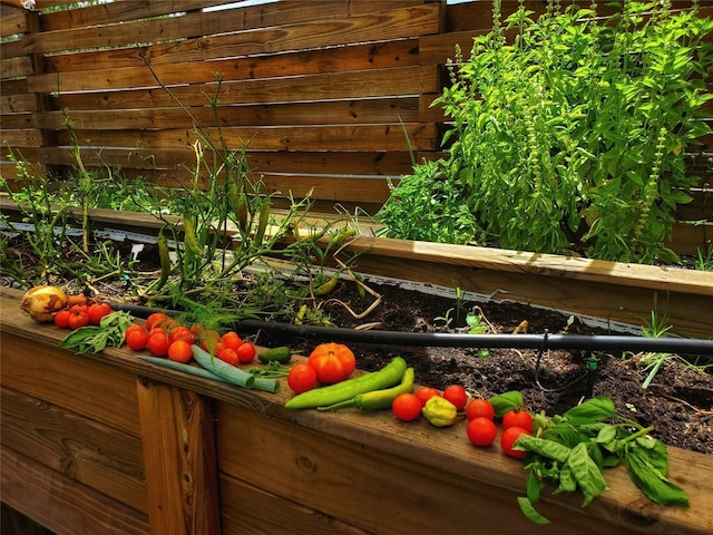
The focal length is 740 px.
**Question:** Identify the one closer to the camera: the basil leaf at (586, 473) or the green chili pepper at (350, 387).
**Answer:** The basil leaf is in front.

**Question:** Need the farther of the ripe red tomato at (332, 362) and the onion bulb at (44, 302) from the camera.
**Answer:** Farther: the onion bulb

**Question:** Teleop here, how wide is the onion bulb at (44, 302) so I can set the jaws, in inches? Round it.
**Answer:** Around 2 in across.

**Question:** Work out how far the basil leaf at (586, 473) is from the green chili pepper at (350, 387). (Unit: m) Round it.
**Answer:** Roughly 0.30 m in a straight line.

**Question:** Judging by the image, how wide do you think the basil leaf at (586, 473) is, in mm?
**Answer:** Approximately 38 mm.

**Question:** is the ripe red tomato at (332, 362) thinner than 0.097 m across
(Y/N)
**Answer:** Y

